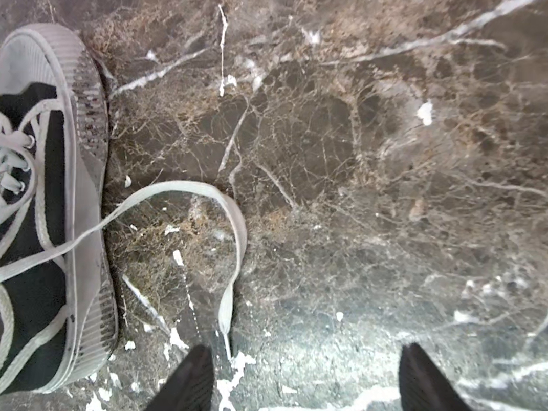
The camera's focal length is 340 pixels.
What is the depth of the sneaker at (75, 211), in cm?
23.2
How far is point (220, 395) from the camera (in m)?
0.240
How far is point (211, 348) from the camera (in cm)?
24.0
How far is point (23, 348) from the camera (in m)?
0.211
